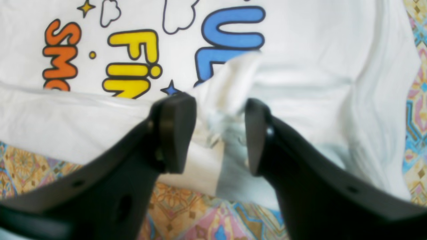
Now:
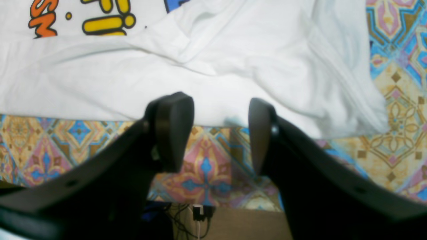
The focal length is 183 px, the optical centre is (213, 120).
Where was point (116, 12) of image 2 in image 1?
[144, 61]
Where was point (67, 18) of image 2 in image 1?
[90, 56]
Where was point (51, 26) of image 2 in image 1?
[71, 61]
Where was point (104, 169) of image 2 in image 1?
on the gripper
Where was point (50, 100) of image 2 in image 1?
[61, 138]
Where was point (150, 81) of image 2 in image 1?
hidden
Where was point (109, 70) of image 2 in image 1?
[128, 118]
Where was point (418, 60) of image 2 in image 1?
out of view
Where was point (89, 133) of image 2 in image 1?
hidden
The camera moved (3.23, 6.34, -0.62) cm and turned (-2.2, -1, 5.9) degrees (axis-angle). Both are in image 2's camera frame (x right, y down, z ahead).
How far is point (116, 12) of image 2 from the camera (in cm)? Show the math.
In image 1: (144, 61)
Lens distortion: small
With the camera's turn undone = (144, 61) rotated by (2.2, 1, -5.9) degrees = (141, 61)
Shift in y = 61 - 12 = 49 px
Pixels from centre = 61 - 120 = -59 px
Depth = (focal length × move down - pixels from centre × move ahead) / shift = (183 × 6.34 - (-59) × (-0.62)) / 49 = (1160.22 - 36.58) / 49 = 1123.64 / 49 = 22.9 cm
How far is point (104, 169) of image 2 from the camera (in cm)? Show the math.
In image 1: it moves with the camera, so can't triangulate
Depth ≈ 6.0 cm
